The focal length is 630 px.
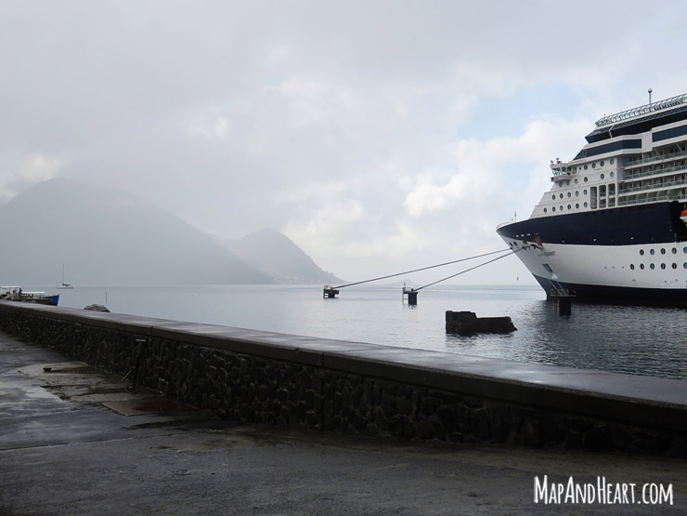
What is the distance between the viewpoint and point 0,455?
19.0 ft

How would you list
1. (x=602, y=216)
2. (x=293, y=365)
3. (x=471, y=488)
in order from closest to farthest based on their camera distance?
(x=471, y=488) < (x=293, y=365) < (x=602, y=216)

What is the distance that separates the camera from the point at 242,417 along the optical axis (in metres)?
7.91

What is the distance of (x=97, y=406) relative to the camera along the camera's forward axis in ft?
27.9

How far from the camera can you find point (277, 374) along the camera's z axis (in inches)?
295

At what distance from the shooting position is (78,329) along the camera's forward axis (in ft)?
44.3

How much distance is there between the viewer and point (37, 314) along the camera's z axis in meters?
16.7

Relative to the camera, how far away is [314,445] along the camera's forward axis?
5.97 meters

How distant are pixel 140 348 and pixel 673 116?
69957 mm

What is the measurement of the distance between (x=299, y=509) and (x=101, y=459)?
8.20 feet

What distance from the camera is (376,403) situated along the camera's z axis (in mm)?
6223

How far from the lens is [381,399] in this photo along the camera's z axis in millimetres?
6195

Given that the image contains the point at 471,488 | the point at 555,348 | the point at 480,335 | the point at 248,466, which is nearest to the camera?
the point at 471,488

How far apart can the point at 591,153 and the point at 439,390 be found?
74.0 metres

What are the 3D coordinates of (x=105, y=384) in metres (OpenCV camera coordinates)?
(-3.95, 2.10, 10.38)

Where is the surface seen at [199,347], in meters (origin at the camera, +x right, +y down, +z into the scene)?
(-2.05, 1.27, 8.90)

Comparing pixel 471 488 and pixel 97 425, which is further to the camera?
pixel 97 425

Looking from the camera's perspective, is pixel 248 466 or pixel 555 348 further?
pixel 555 348

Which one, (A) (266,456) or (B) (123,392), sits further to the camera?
(B) (123,392)

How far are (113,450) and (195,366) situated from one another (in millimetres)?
3009

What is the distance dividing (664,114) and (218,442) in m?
72.9

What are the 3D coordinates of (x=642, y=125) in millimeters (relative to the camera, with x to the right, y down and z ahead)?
(33400, -14706, 69750)

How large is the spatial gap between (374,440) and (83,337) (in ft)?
30.2
